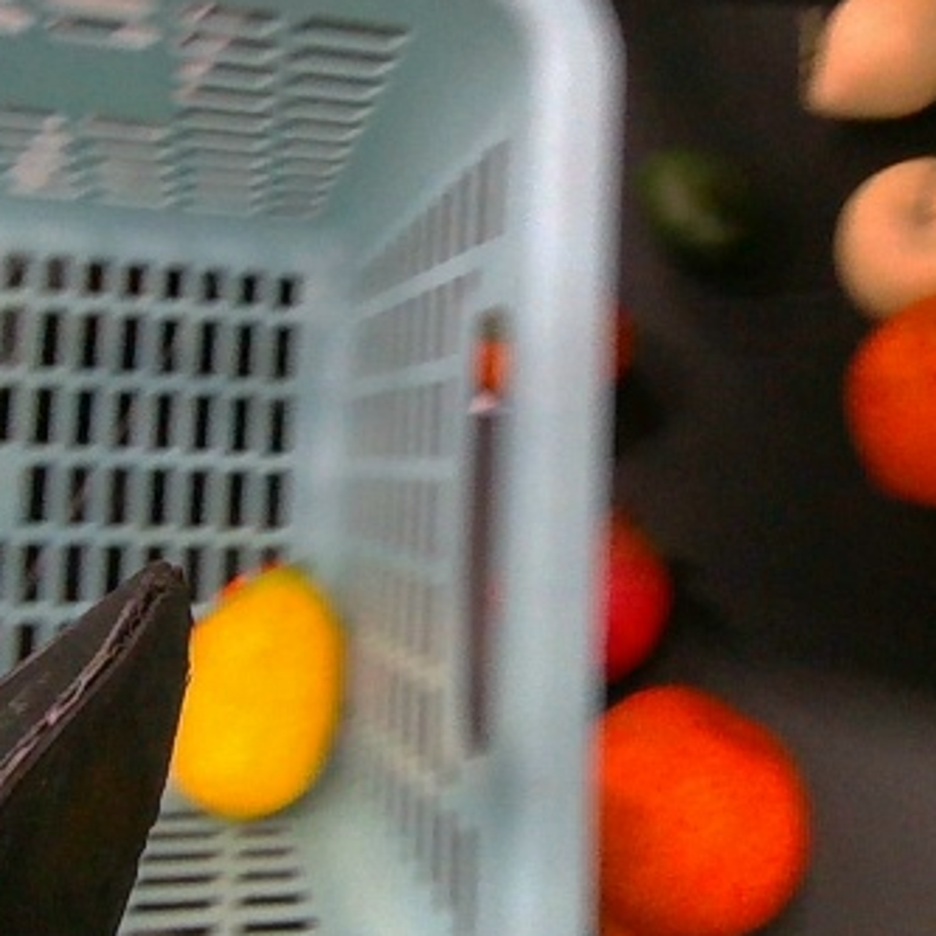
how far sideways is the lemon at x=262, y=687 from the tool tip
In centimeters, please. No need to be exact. Left by 10 cm
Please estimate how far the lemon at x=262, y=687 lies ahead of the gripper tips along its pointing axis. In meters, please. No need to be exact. 0.19 m
